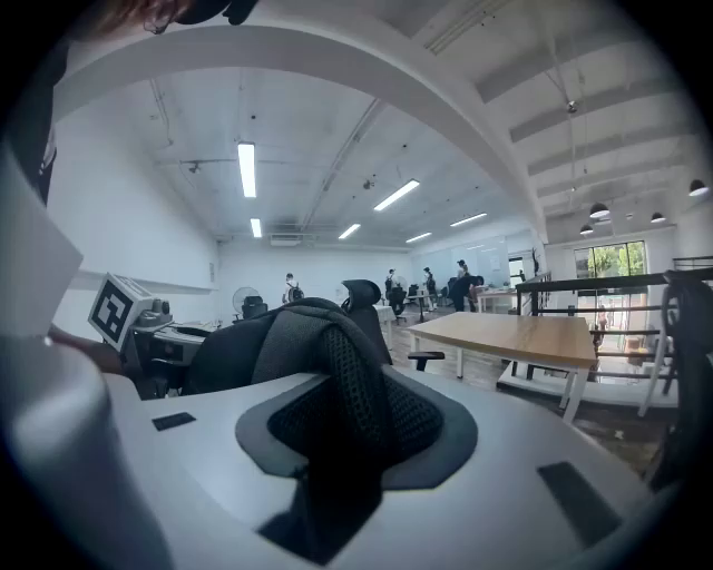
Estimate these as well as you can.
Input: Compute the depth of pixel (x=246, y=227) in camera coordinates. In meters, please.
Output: Roughly 4.516 meters from the viewpoint.
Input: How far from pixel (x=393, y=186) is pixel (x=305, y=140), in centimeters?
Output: About 244.8 centimeters, straight-line.
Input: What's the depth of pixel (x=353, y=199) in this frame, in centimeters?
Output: It's 451.2 centimeters away.
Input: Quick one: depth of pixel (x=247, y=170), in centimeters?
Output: About 178.0 centimeters from the camera.
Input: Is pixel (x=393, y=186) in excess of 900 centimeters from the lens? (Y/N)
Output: N.
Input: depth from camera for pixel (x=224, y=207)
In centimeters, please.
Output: Around 317.4 centimeters.
